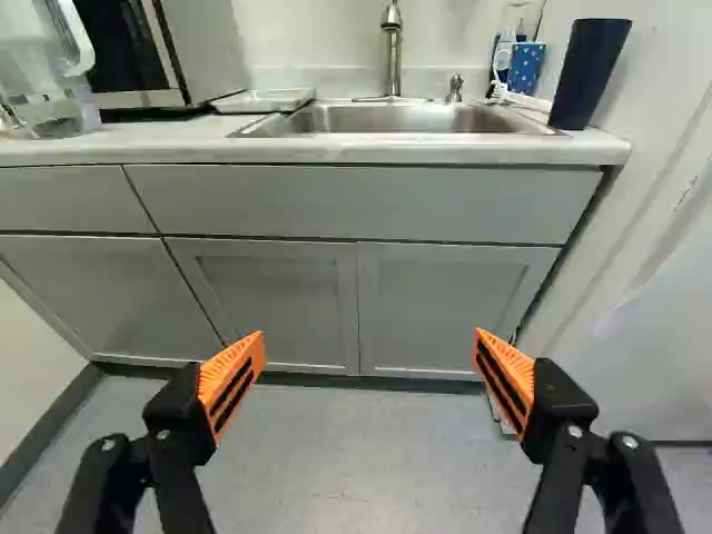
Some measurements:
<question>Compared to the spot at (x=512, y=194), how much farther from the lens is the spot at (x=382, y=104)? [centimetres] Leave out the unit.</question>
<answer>31.8</answer>
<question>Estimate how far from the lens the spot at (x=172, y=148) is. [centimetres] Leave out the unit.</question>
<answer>48.9</answer>
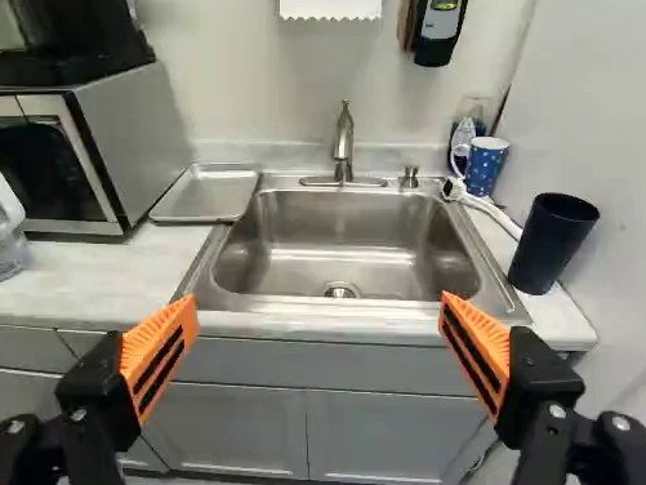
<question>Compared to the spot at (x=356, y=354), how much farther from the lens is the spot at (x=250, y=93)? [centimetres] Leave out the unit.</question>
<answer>30.9</answer>
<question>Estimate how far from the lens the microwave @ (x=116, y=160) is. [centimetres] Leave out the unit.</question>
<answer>62.0</answer>
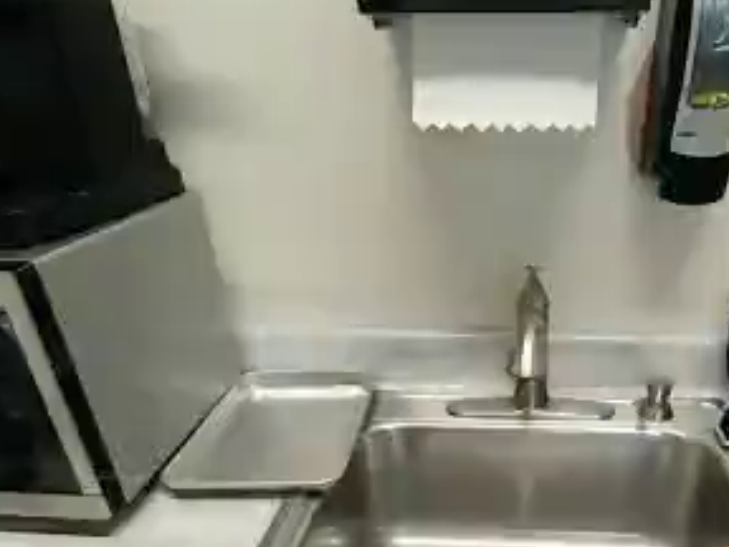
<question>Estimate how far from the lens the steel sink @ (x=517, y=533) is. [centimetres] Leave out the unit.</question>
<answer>87.8</answer>
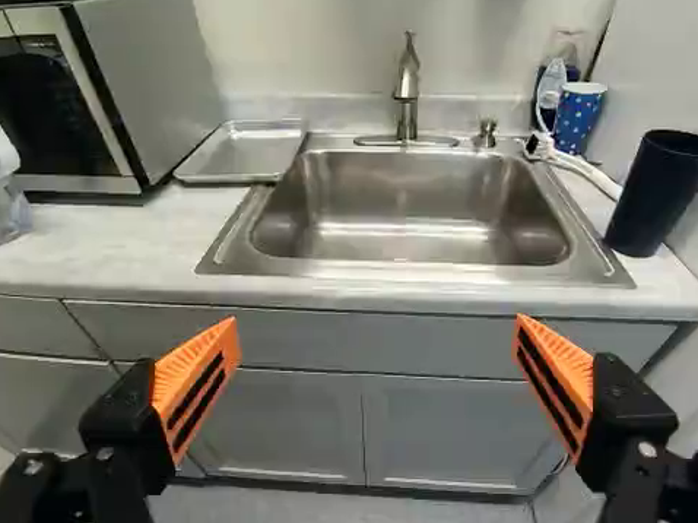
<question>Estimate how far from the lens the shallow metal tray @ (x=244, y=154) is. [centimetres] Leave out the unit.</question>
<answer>83.1</answer>
